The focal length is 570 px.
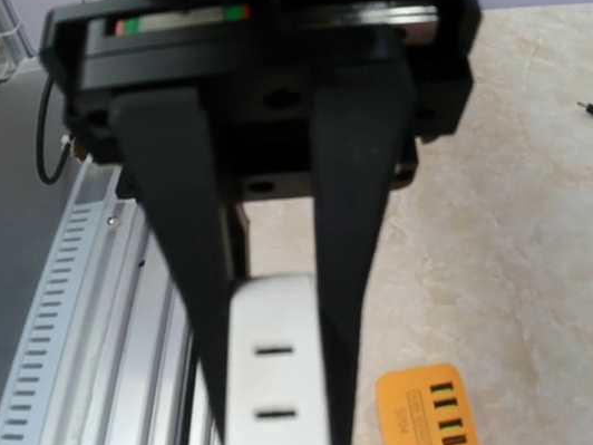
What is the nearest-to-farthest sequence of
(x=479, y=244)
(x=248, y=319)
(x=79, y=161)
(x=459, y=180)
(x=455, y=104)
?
(x=248, y=319)
(x=455, y=104)
(x=479, y=244)
(x=459, y=180)
(x=79, y=161)

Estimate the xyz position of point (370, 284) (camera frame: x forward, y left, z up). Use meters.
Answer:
(0.392, -0.051, -0.043)

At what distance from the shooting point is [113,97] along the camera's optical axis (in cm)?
11.2

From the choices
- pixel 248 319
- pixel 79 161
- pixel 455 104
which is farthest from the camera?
pixel 79 161

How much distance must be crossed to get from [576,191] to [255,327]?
0.396 m

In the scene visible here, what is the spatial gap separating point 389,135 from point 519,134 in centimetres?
41.2

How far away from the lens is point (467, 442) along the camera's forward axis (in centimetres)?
27.8

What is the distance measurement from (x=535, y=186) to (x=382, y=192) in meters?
0.368

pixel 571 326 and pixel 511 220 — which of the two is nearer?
pixel 571 326

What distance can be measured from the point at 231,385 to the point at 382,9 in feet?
0.265

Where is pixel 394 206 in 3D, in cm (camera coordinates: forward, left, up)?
(43.7, -7.5, 1.2)

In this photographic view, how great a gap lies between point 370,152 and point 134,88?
0.160 feet

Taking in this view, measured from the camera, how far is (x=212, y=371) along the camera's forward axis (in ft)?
0.361

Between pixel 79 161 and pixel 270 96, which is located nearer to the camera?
pixel 270 96

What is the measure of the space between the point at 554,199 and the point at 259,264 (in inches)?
9.19

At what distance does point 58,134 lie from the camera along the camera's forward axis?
55.9 centimetres

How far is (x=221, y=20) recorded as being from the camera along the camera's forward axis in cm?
11.3

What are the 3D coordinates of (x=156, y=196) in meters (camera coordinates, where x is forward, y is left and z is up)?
(0.109, 0.027, 0.005)

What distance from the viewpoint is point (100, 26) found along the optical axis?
116mm

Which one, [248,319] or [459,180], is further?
[459,180]

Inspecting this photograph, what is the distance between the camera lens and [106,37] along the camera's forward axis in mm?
114

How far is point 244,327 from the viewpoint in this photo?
0.337 feet

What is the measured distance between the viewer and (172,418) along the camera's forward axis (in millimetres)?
344
